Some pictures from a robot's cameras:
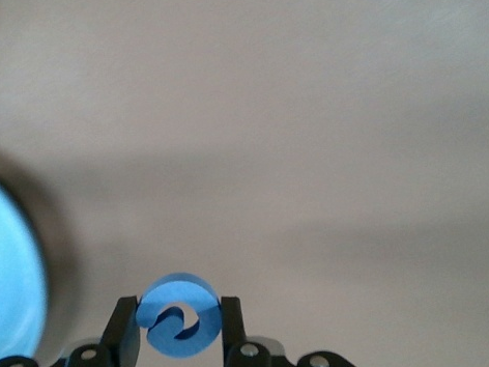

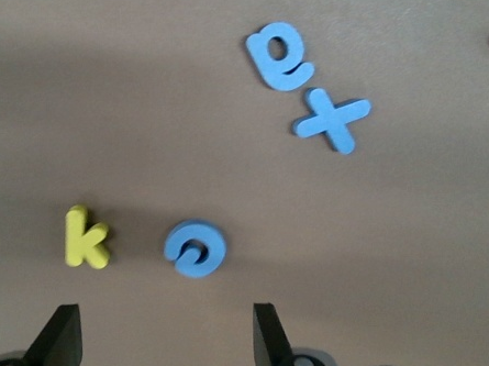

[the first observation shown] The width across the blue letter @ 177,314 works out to 2.9 cm.
